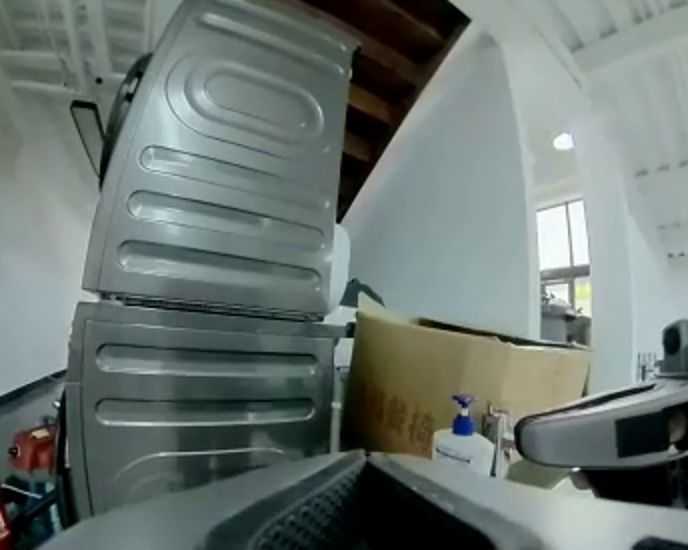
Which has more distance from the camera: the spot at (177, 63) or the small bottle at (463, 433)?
spot at (177, 63)

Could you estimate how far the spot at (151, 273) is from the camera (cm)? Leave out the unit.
47

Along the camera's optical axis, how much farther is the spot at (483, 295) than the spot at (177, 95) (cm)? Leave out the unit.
65

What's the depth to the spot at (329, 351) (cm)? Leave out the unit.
62

